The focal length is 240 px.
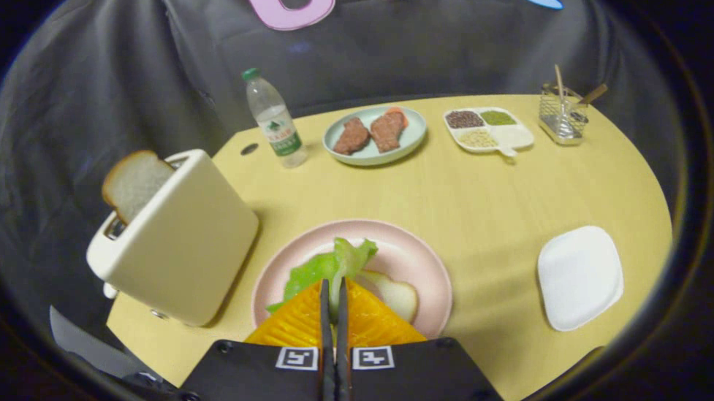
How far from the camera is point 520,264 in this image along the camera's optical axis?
0.218 metres

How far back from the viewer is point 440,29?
45.9 cm

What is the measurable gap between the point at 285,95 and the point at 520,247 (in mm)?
773

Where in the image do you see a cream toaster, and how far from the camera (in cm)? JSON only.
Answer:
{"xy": [190, 237], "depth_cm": 21.7}

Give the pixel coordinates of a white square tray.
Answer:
[580,277]

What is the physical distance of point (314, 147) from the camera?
0.518 metres

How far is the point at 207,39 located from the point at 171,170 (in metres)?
0.685

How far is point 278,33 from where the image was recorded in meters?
0.513

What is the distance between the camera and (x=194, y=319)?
206 millimetres

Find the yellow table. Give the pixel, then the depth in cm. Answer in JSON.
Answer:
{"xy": [485, 201], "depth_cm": 30.1}

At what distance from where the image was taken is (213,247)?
248 mm

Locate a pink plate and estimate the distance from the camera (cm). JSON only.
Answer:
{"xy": [423, 256], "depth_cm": 24.5}

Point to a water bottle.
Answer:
[275, 120]

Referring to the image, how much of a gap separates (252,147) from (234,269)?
1.470ft

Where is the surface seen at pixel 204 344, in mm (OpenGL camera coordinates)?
(-186, -216, -202)

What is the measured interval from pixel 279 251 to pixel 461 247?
218 mm

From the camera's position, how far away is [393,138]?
43.3 cm

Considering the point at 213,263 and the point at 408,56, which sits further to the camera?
the point at 408,56

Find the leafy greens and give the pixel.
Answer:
(324, 266)

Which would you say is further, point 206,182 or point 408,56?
point 408,56

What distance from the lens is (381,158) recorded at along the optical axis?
39.2 centimetres

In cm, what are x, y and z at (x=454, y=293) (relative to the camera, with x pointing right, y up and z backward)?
(10.2, -11.1, -21.5)

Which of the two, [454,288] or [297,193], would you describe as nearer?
[454,288]
